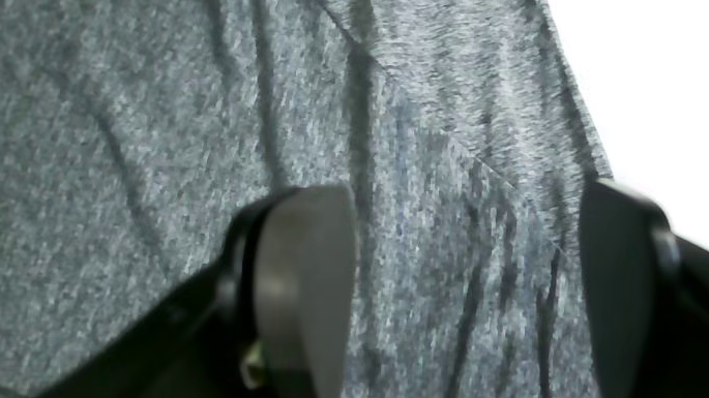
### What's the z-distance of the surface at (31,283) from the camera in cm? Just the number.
26.7

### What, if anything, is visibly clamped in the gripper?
Nothing visibly clamped

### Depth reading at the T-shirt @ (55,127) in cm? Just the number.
27.8

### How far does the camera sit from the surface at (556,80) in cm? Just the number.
26.4

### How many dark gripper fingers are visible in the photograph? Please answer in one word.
Two

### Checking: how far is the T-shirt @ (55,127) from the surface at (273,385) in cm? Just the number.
22.8

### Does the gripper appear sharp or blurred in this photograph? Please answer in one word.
Blurred

